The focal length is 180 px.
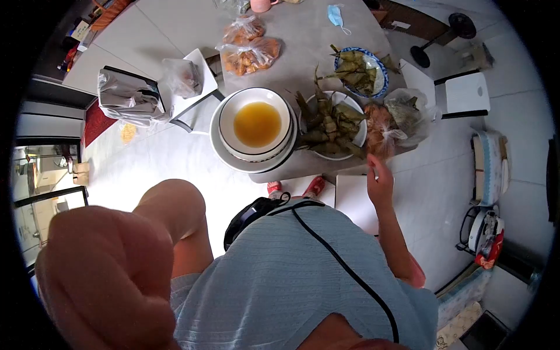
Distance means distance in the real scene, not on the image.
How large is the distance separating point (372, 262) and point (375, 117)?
1.687ft

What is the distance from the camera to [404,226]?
58.66 inches

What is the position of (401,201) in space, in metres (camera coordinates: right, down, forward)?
(1.100, 0.201, 1.474)

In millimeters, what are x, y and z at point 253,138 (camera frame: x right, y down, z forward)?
(-92, -115, 486)

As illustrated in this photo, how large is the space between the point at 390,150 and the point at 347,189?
440mm

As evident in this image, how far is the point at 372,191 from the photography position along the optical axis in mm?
396

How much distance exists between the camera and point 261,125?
0.469m

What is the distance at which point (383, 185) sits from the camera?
0.386 m

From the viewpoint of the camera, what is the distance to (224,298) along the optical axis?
0.166 m

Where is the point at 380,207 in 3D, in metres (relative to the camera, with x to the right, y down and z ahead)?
(0.229, 0.068, 0.397)

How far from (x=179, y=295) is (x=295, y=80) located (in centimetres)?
68.4

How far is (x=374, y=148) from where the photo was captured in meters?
0.575

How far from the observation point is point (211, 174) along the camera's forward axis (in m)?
1.413

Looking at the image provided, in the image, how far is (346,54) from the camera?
1.755ft

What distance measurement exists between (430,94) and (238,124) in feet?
5.398

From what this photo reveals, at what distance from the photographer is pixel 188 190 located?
21.4 centimetres
